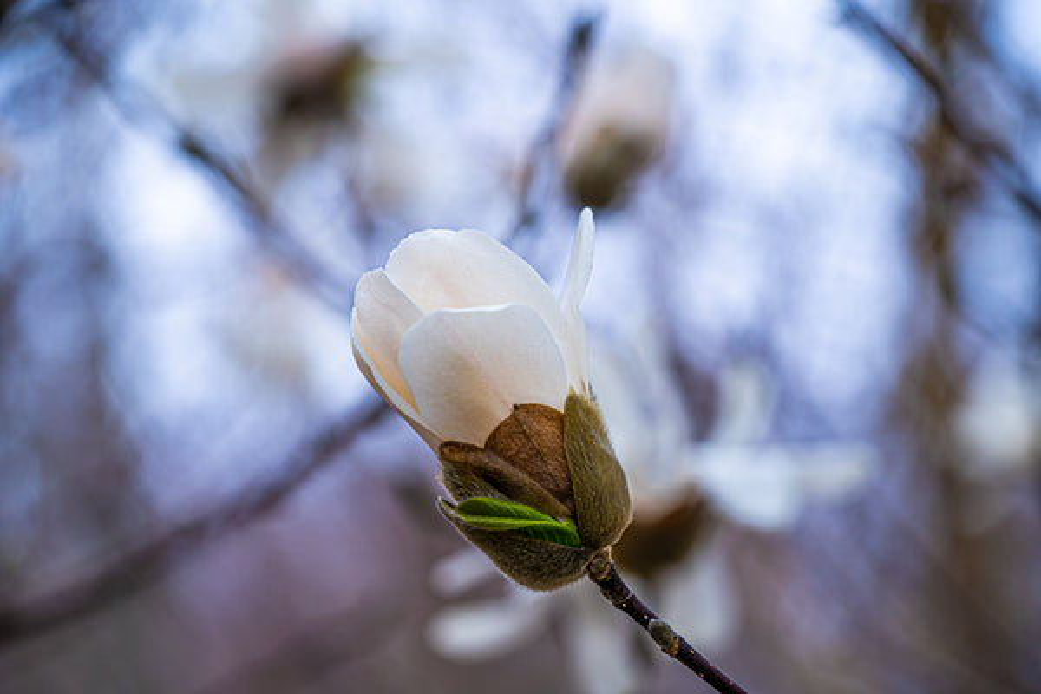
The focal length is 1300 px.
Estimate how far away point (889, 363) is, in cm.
52.7
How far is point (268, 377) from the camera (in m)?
0.518
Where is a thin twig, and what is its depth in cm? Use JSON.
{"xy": [552, 122], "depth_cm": 26.2}
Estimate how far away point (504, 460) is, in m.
0.164
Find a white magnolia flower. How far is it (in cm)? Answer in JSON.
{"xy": [469, 332], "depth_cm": 15.8}
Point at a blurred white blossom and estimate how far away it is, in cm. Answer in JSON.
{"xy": [616, 125], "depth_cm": 38.6}
